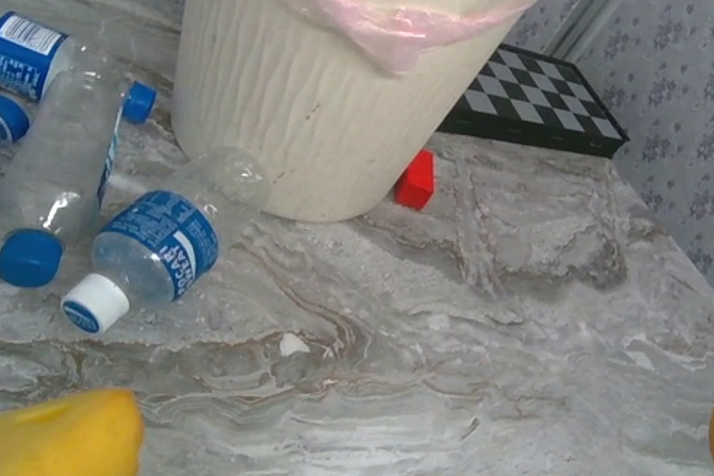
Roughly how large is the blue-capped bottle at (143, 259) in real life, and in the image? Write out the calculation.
Physical size ~ 16.5 cm
Edge pixels: (76, 324), (253, 157)
Size in pixels = sqrt((253 - 76)**2 + (324 - 157)**2) = 243 px
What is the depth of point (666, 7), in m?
0.858
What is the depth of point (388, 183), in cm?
51.0
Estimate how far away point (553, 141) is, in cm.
77.2
